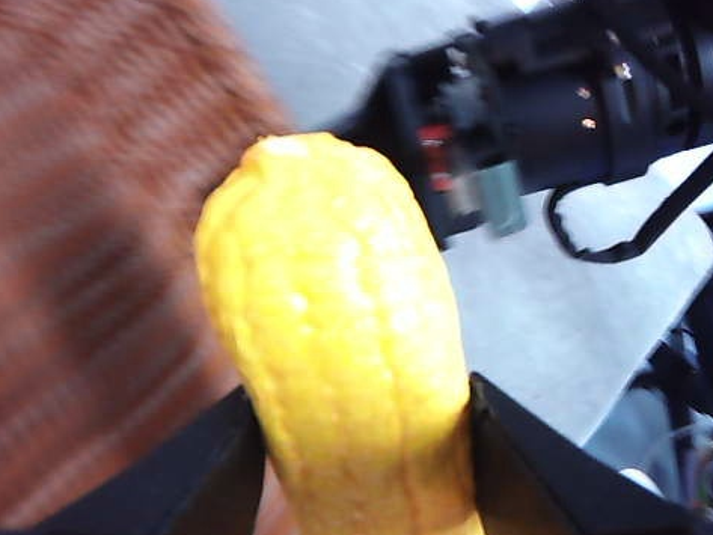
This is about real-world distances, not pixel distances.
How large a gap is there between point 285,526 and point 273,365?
0.78 inches

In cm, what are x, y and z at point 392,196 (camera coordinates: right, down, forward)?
(0.5, -1.0, 9.5)

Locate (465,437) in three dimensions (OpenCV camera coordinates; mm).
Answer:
(16, 25, 100)

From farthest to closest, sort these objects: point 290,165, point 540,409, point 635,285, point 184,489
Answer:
point 635,285
point 540,409
point 290,165
point 184,489

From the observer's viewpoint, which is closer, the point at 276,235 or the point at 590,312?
the point at 276,235

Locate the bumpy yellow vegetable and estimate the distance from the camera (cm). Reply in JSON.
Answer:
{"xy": [333, 348], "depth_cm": 8.8}

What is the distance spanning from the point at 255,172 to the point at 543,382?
0.489m

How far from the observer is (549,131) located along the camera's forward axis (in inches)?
9.17

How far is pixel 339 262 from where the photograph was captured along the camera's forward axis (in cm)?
8.7

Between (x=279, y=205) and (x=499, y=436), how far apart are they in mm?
42

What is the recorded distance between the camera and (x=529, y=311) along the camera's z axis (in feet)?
1.899

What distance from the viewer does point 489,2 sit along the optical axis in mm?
850

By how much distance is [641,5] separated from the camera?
22.8 centimetres

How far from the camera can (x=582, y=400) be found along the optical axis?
55.4 cm

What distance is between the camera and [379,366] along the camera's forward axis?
89 mm

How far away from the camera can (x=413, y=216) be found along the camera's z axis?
97 mm

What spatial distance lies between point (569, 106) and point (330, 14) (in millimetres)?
483

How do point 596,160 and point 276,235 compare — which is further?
point 596,160
